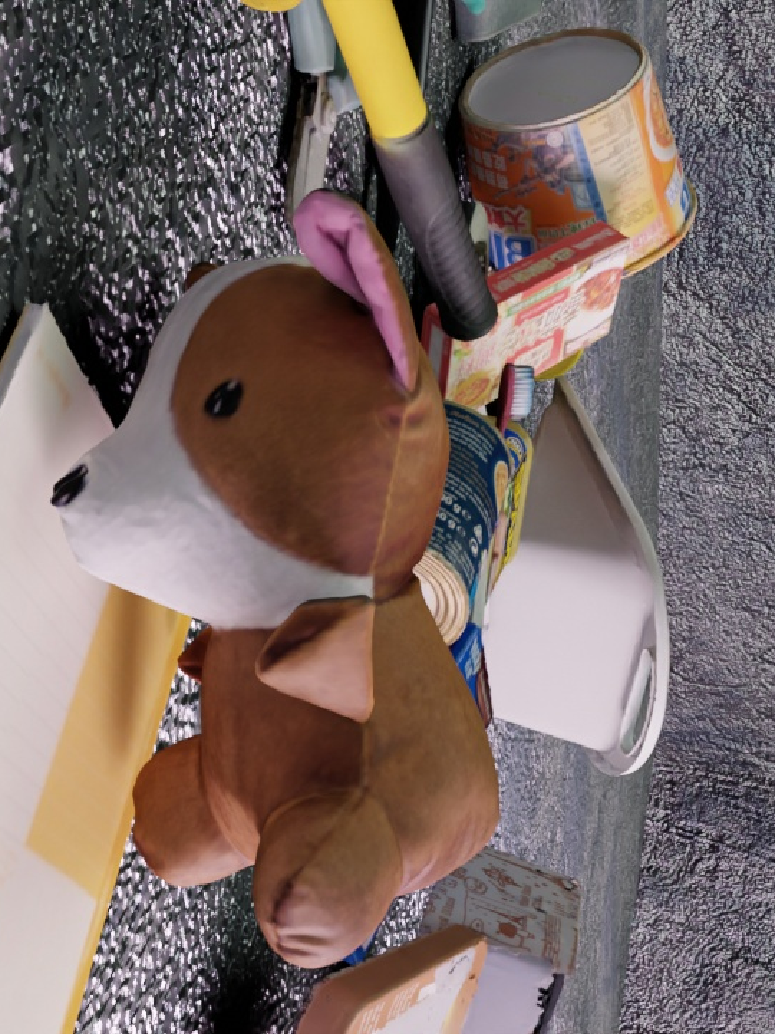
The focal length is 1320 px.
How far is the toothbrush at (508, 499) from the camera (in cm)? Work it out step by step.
Edges: (512, 364), (483, 623)
Physical size across the view ≈ 14.0 cm
Apparent size = √((512 − 483)² + (623 − 364)²) = 261 px
Distance from the camera = focal length × physical size / apparent size = 1320 × 14.0 / 261 = 70.8 cm
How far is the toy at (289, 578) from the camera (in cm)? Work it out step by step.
Edges: (200, 268), (363, 947)
Physical size across the view ≈ 20.1 cm
Apparent size = √((363 − 200)² + (947 − 268)²) = 698 px
Distance from the camera = focal length × physical size / apparent size = 1320 × 20.1 / 698 = 38.0 cm
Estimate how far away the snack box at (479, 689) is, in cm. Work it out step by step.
Edges: (479, 624), (361, 963)
Physical size across the view ≈ 17.8 cm
Apparent size = √((479 − 361)² + (963 − 624)²) = 359 px
Distance from the camera = focal length × physical size / apparent size = 1320 × 17.8 / 359 = 65.4 cm
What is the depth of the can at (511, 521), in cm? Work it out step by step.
Edges: (503, 427), (490, 598)
Physical size across the view ≈ 10.0 cm
Apparent size = √((503 − 490)² + (598 − 427)²) = 171 px
Distance from the camera = focal length × physical size / apparent size = 1320 × 10.0 / 171 = 77.2 cm
